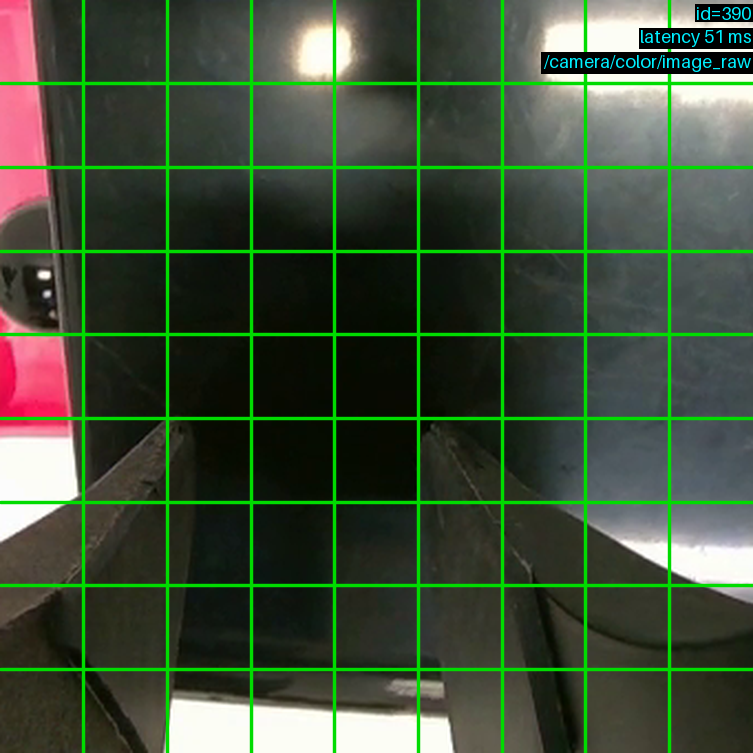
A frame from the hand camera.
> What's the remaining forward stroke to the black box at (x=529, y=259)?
0.7 inches
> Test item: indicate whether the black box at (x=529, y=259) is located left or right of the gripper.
right
